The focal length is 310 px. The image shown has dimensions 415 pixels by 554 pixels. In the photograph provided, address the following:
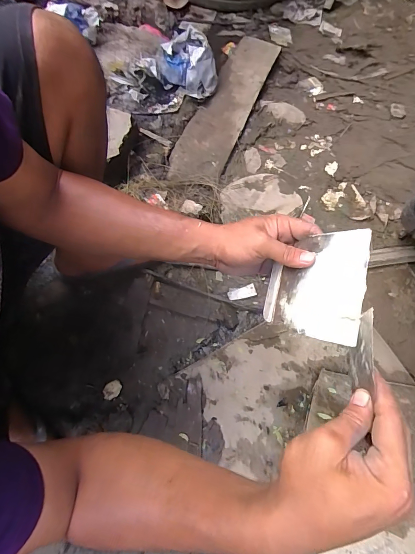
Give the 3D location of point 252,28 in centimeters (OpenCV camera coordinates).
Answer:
(17.1, -95.0, 120.2)

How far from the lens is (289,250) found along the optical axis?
364 mm

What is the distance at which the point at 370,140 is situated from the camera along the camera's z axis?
3.316ft

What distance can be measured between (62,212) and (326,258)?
32.3 centimetres

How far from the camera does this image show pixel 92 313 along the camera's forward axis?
2.399ft

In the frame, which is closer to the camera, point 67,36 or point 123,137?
point 67,36

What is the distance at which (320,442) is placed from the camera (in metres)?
0.244

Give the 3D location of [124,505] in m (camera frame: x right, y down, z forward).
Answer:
(-0.079, 0.215, 0.297)

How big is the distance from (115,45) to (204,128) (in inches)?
18.89

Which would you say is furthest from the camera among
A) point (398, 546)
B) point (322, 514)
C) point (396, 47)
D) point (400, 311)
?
point (396, 47)

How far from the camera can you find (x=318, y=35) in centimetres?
123.0

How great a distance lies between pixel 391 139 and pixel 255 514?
44.87 inches

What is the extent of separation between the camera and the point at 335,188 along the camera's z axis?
90.8 centimetres

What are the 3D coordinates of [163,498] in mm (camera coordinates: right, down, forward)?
(-40, 204, 290)

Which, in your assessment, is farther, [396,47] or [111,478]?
[396,47]

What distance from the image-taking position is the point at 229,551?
0.839 feet

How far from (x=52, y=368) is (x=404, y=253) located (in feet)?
2.938

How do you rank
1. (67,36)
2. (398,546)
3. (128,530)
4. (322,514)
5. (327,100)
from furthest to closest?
(327,100)
(398,546)
(67,36)
(128,530)
(322,514)

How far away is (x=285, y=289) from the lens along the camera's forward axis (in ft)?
1.238

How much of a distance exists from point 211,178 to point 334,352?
55.9 centimetres

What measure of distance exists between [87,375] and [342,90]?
1.208 metres

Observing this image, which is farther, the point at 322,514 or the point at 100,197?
the point at 100,197

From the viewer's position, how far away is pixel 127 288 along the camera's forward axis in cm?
75.4
